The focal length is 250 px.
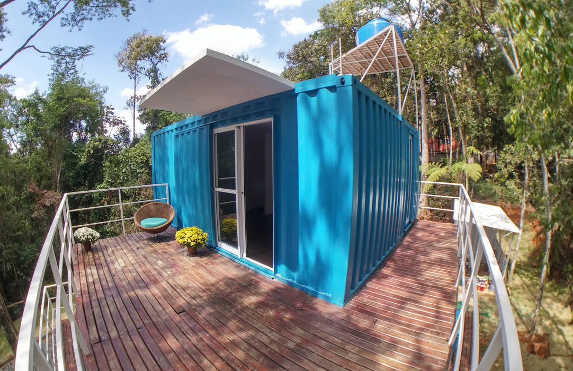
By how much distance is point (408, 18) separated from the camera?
33.4 ft

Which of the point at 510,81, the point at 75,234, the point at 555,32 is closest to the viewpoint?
the point at 555,32

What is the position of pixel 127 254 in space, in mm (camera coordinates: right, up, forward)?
(-2544, -1100, 4059)

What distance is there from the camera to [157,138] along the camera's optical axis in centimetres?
637

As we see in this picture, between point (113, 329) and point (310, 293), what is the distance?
6.19ft

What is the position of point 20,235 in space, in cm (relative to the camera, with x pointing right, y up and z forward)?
(-989, -186, 941)

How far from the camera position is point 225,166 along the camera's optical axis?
12.5 ft

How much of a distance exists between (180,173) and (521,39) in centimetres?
515

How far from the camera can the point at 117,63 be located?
16641mm

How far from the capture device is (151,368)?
183 cm

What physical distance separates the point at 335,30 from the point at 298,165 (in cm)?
1264

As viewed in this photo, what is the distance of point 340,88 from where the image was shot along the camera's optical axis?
95.6 inches

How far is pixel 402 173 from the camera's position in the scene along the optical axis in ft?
14.3

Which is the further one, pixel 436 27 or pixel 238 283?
pixel 436 27

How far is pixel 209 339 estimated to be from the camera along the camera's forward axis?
6.89ft

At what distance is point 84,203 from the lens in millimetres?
11234

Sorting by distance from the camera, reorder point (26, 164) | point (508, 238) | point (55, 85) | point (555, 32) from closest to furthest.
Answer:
1. point (555, 32)
2. point (508, 238)
3. point (26, 164)
4. point (55, 85)

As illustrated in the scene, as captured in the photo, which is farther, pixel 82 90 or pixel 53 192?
pixel 82 90

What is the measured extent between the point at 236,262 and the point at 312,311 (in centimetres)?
151

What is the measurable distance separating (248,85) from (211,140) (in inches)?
59.3

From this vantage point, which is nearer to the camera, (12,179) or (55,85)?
(12,179)

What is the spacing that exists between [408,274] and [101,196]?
11733mm

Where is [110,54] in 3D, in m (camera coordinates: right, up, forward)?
(-11.35, 8.45, 16.31)
